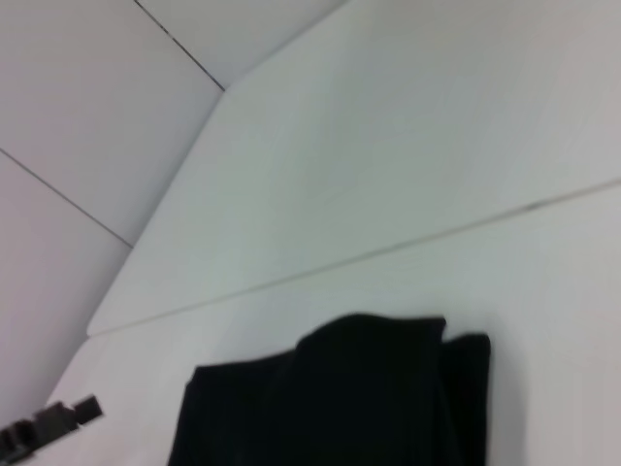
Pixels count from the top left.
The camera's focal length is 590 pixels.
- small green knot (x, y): no small green knot in this image
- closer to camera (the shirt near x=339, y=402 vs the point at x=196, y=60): the shirt near x=339, y=402
